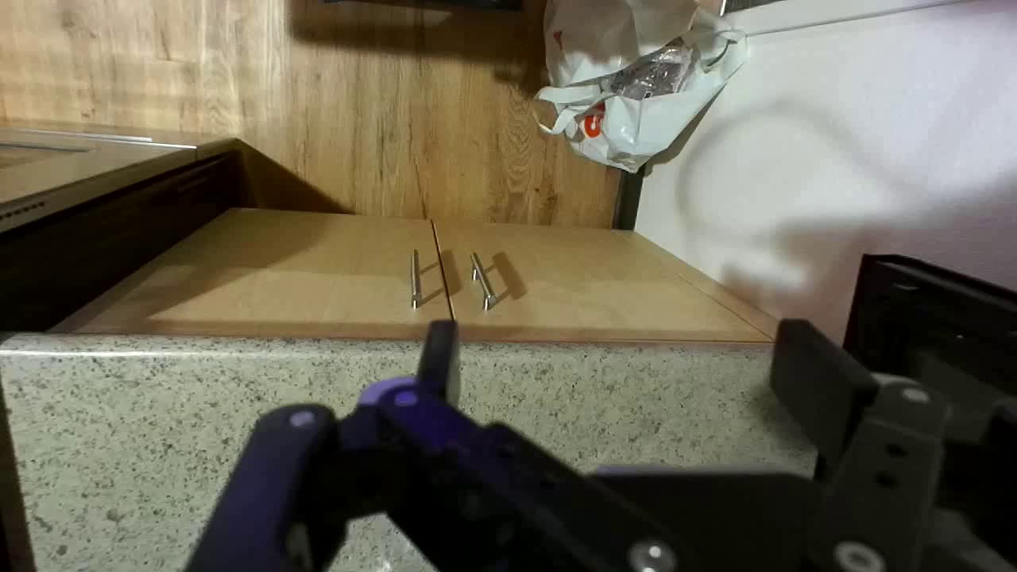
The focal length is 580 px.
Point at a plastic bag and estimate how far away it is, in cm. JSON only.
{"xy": [644, 54], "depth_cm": 92.1}
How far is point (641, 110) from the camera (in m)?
0.97
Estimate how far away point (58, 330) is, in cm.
57.4
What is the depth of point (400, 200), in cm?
133.5
